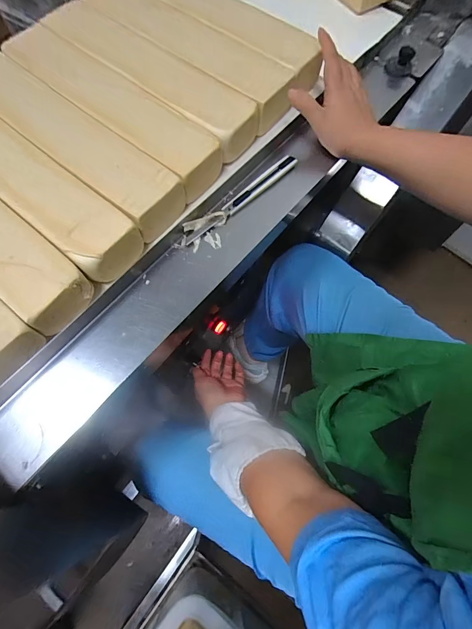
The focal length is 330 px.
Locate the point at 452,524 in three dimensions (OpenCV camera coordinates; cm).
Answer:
(12.3, 12.1, 18.1)

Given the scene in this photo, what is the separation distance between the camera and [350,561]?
0.217 m

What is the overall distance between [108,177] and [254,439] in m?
0.363

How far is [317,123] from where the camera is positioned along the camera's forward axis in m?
0.446

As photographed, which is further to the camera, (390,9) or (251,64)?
(390,9)

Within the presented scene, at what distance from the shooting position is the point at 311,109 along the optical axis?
1.446 ft

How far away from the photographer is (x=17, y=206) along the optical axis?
0.381 m

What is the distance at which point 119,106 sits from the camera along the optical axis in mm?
445

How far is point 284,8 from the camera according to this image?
0.703m

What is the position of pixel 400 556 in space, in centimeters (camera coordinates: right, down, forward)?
(10.9, 16.2, 20.8)

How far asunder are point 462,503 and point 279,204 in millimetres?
377

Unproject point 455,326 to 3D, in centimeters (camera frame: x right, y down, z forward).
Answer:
(89.4, 5.5, 136.2)

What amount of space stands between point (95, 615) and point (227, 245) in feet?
3.973

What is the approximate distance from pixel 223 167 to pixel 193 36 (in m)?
0.198

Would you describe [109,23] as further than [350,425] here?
Yes

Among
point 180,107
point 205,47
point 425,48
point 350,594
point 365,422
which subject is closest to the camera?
point 350,594

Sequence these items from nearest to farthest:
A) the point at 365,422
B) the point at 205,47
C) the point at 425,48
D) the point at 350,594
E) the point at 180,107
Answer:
the point at 350,594 < the point at 365,422 < the point at 180,107 < the point at 205,47 < the point at 425,48

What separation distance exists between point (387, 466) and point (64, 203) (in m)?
0.458

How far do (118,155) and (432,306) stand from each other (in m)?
1.402

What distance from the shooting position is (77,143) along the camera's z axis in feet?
1.366

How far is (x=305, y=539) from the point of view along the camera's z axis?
257 mm

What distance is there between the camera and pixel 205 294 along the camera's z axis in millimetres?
391

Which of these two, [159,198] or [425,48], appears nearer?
[159,198]
